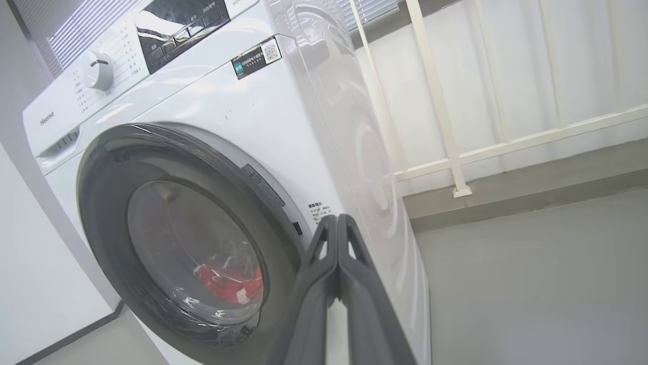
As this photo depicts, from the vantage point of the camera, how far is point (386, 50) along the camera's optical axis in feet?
3.94

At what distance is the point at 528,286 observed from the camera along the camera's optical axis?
698mm

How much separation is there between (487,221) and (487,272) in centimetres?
30.8

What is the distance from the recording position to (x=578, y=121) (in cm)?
102.6

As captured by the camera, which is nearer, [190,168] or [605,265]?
[190,168]

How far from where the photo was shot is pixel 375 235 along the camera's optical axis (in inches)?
17.74

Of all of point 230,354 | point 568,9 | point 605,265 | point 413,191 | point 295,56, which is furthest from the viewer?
point 413,191

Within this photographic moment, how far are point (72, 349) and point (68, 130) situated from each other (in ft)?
5.63

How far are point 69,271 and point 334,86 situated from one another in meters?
2.02

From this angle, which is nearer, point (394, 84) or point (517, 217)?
point (517, 217)

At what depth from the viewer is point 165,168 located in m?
0.40

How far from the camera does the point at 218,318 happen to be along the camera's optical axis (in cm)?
53.8

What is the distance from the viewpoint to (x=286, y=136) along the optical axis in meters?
0.35

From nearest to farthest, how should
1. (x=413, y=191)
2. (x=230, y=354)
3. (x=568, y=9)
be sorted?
(x=230, y=354), (x=568, y=9), (x=413, y=191)

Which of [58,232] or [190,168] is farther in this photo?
[58,232]

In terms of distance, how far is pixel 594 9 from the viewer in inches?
36.45

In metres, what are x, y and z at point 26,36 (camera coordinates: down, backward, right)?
(-0.805, -1.501, -1.631)

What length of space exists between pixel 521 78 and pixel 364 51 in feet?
2.05

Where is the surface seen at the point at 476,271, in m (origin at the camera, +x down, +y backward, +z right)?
(0.274, -0.823, 0.468)

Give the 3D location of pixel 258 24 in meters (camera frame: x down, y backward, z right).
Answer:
(-0.172, -0.314, -0.072)

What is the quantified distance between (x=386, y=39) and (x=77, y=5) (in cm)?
150.3

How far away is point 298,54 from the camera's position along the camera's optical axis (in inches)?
13.76

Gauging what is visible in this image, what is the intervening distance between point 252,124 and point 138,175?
0.726 feet
